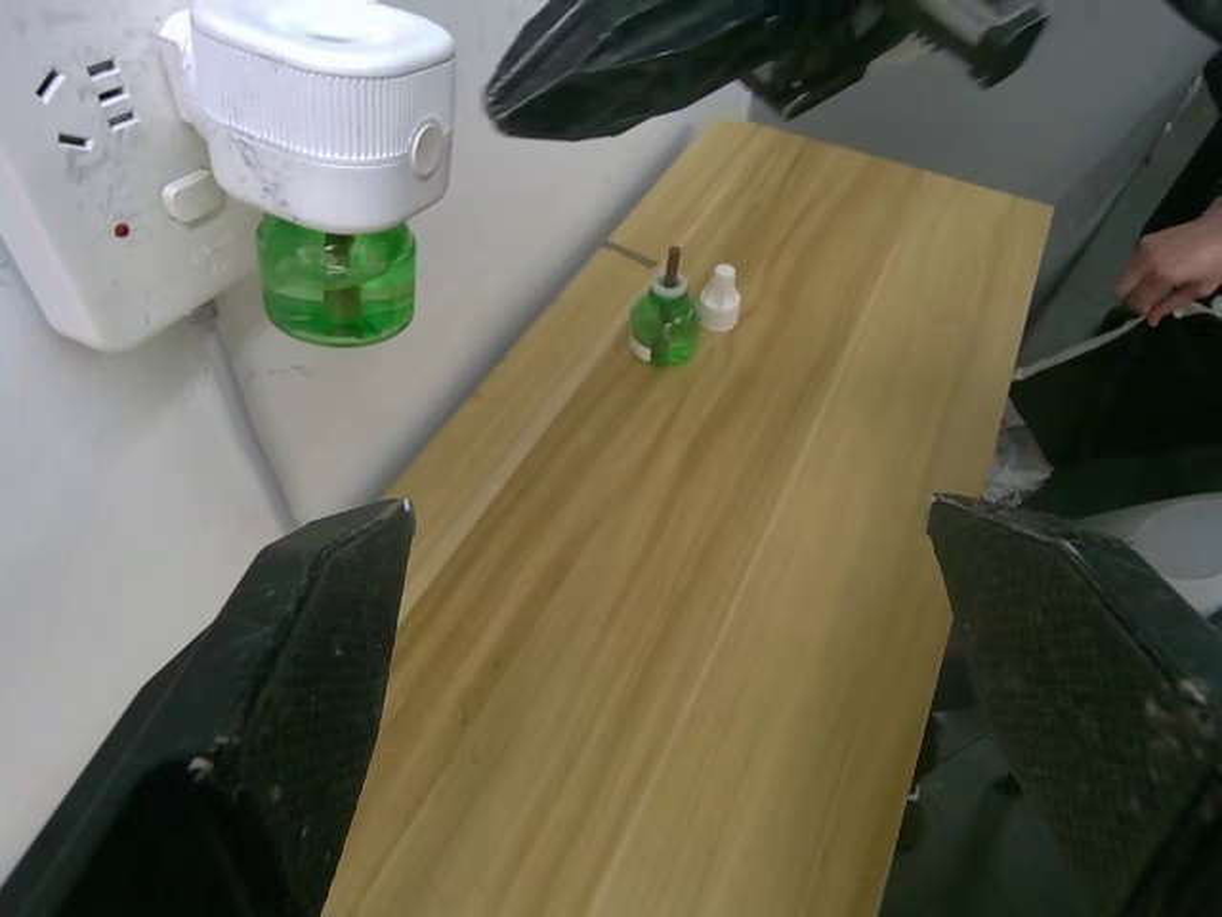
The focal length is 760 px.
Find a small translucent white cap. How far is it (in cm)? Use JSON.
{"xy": [718, 300], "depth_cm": 47.0}
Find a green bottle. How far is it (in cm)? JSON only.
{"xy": [337, 291], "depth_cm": 20.5}
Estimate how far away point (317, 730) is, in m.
0.069
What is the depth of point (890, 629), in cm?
36.5
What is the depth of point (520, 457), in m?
0.426
